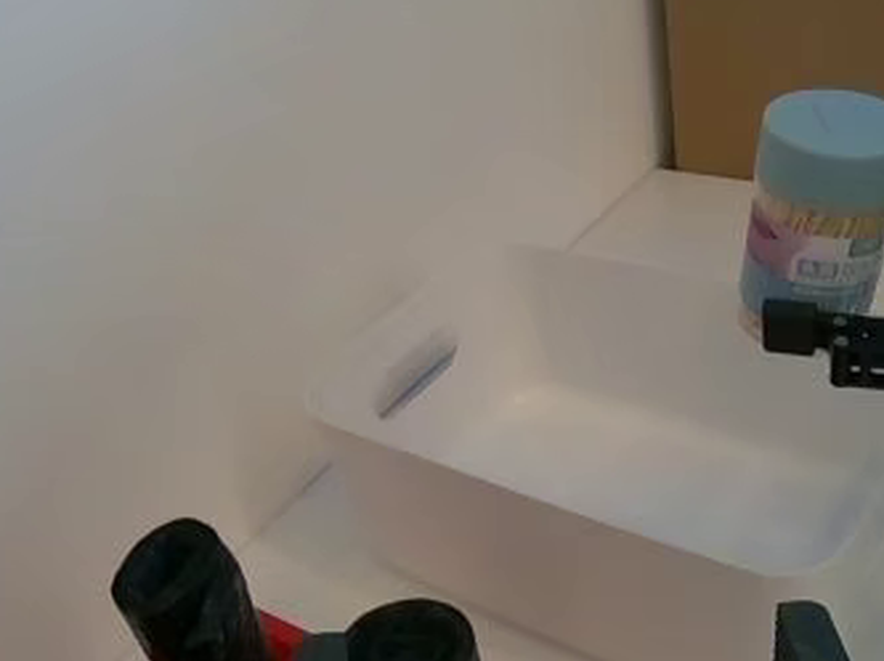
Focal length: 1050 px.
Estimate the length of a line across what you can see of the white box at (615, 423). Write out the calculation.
True size: about 21.3 cm
Edges: (530, 625), (678, 276)
Apparent size = sqrt((678 - 530)^2 + (625 - 276)^2) = 379 px
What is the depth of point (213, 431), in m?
0.599
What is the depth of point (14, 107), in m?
0.465
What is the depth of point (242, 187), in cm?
58.5
